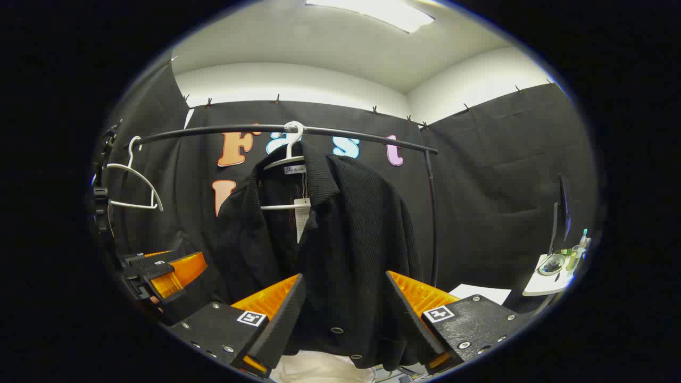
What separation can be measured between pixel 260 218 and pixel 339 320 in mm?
243

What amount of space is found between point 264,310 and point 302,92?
2.361 meters

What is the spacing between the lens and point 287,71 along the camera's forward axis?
5.321ft

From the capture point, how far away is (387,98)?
91.99 inches

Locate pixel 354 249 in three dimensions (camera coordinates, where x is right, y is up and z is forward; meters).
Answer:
(0.018, -0.083, 0.221)

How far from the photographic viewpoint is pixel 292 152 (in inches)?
12.32

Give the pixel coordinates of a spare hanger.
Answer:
(144, 177)

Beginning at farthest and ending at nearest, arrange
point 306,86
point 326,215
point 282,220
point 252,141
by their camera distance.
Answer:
1. point 306,86
2. point 252,141
3. point 282,220
4. point 326,215

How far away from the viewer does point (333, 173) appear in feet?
0.840

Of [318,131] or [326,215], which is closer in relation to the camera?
[326,215]

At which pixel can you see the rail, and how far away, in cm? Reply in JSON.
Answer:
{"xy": [372, 138], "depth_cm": 39.2}

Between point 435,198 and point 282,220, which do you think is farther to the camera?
point 435,198

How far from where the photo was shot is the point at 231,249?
271 mm

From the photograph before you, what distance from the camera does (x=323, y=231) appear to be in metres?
0.231

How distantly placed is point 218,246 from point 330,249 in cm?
24.9

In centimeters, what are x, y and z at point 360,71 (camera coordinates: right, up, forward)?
(31.3, 226.0, 202.5)

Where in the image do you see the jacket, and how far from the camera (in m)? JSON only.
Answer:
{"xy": [329, 239], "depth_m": 0.230}

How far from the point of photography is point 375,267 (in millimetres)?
216

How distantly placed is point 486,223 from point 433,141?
3.249ft

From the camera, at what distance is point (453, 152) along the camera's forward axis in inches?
47.04
